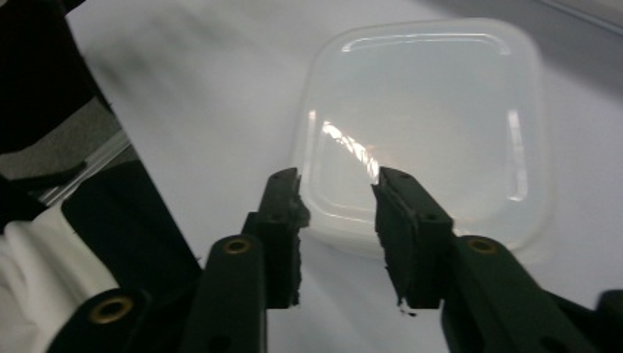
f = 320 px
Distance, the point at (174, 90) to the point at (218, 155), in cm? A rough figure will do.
Straight line: 9 centimeters.
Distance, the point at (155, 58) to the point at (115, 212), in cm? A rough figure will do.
Straight line: 16 centimeters.
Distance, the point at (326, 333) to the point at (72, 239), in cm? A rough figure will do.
Straight line: 26 centimeters.
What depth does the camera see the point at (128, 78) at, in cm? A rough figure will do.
Estimated at 33 centimeters.
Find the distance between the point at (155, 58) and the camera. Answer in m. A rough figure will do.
Around 0.33 meters.
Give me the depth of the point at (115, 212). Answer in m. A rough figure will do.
The point at (115, 212) sits about 0.30 meters away.
